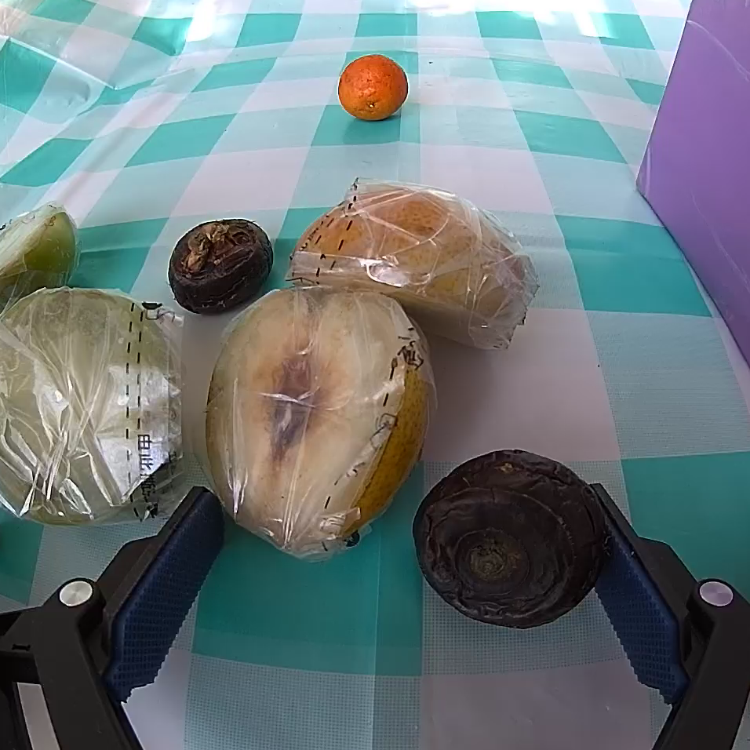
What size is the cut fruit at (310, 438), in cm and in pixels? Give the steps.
Physical size ~ 5.7 cm
Edges: (284, 549), (345, 292)
Apparent size = sqrt((345 - 284)**2 + (549 - 292)**2) = 264 px
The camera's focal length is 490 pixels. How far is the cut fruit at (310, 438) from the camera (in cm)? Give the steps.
Distance from the camera = focal length * physical size / apparent size = 490 * 5.7 / 264 = 10.6 cm
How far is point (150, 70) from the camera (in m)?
0.335
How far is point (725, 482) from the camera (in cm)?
12.0
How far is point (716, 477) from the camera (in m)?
0.121
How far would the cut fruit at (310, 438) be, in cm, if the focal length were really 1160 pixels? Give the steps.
Distance from the camera = focal length * physical size / apparent size = 1160 * 5.7 / 264 = 25.0 cm
